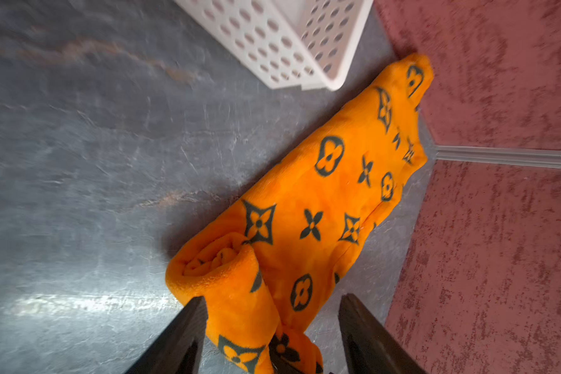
how far is the basket at (293, 41) off the gripper line vertically in the hand cam
up 10.7 cm
Advance the TCP 20 cm along its approach direction: would it remain short of the basket at (293, 41)? Write 1 for yes and 0 for no.
0
Should you shift left or right to be lined up with the basket at (293, 41)?
right
